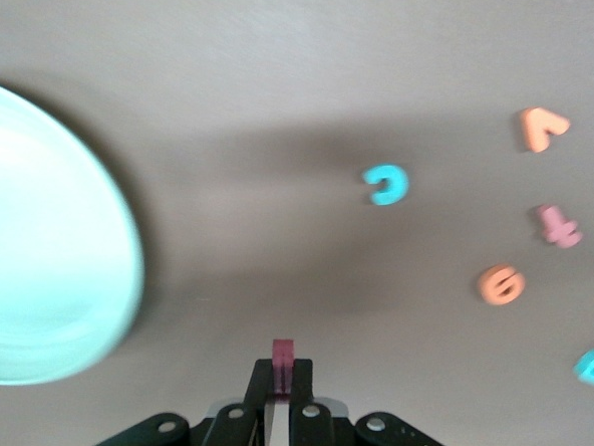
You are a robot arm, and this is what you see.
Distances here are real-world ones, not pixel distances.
The segment joining the spot at pixel (65, 29) and the spot at pixel (589, 229) has a length of 13.2 inches.
The spot at pixel (65, 29) is at a depth of 8.4 inches.
The estimated distance from the spot at pixel (27, 337) to the spot at pixel (140, 351) is 2.9 inches.
The range from the camera to the spot at pixel (140, 351) is 11.1 inches.
The photo places the spot at pixel (152, 137) at a depth of 9.1 inches.
Of the spot at pixel (489, 46) and the spot at pixel (589, 229), the one sitting further away is the spot at pixel (589, 229).
The spot at pixel (27, 337) sits 10.5 inches from the camera.
